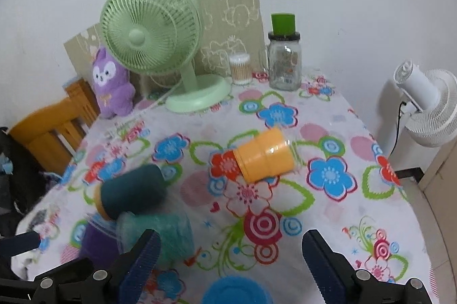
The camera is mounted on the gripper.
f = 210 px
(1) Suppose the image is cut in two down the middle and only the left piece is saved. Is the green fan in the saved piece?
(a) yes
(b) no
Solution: a
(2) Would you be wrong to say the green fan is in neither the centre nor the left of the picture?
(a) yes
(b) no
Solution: a
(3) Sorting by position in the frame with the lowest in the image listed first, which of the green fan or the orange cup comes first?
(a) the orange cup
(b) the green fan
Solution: a
